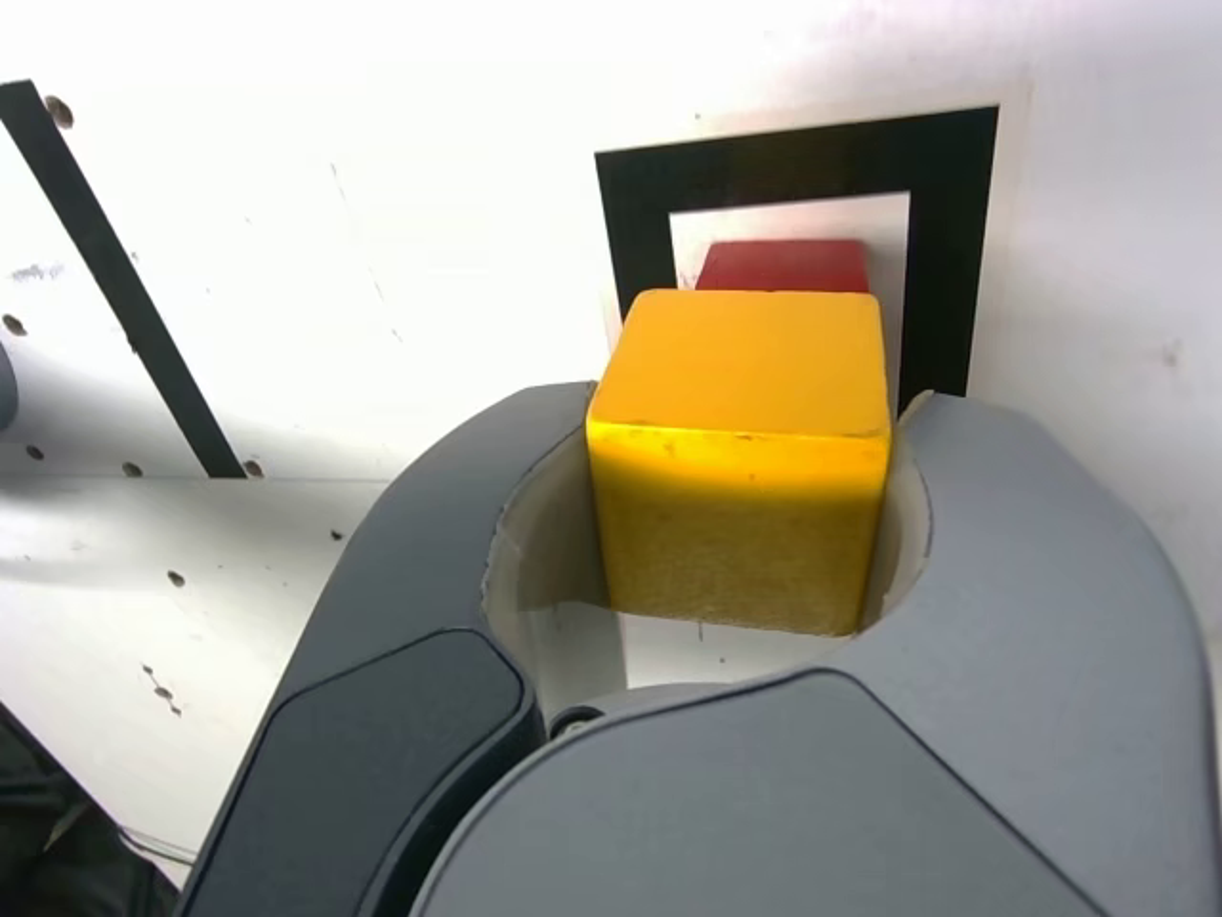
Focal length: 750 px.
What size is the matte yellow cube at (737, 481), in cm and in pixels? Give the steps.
Physical size ≈ 5.3 cm
Endpoints: (735, 624), (741, 293)
Apparent size = √((741 - 735)² + (624 - 293)²) = 331 px
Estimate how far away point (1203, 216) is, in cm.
17.3
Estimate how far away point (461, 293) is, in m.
0.232
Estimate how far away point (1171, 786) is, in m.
0.053
